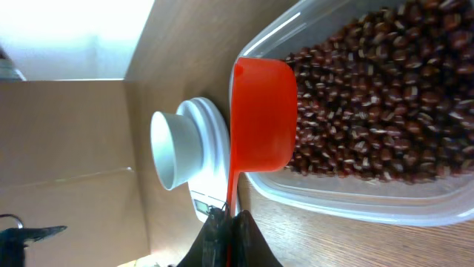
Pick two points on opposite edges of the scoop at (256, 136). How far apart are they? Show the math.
Actual size ≈ 2.7 cm
Opposite edges: (230, 135), (294, 139)
Apparent size = √((294 - 230)² + (139 - 135)²) = 64 px
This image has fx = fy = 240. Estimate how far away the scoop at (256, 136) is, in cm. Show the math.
Depth = focal length × actual size / apparent size = 240 × 2.7 / 64 = 10.1 cm
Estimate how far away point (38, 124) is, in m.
0.960
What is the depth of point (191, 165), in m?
0.337
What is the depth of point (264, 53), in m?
0.176
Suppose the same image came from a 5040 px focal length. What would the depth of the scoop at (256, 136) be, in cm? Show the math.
Depth = focal length × actual size / apparent size = 5040 × 2.7 / 64 = 212.6 cm
